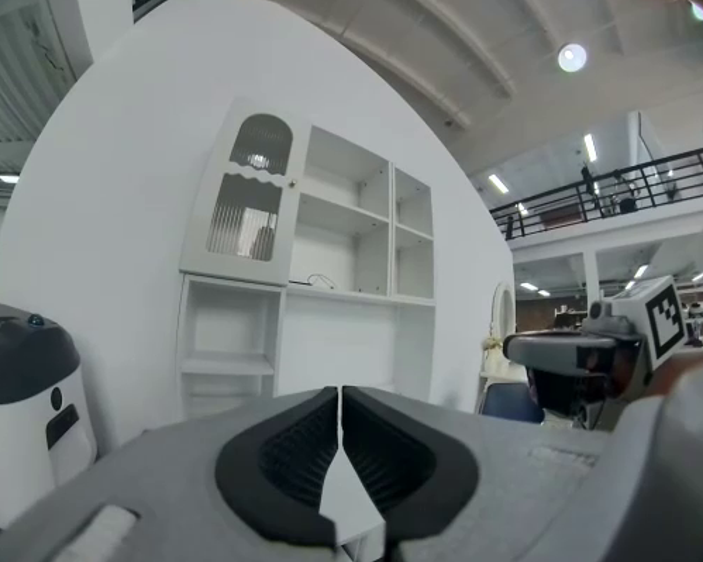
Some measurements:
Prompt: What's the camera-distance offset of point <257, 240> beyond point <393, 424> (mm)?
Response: 500 millimeters.

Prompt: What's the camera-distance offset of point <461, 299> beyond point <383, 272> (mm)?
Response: 683 millimeters.

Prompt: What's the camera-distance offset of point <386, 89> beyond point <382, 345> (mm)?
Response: 355 millimeters.

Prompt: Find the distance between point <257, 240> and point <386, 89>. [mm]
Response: 1838 millimeters.

